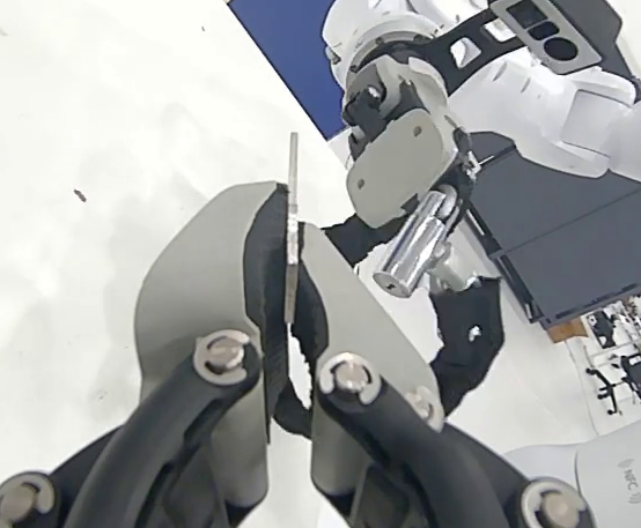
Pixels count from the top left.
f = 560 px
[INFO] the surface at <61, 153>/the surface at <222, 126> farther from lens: the surface at <222, 126>
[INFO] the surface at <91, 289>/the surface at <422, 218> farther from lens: the surface at <91, 289>
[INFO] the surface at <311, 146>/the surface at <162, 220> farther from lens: the surface at <311, 146>
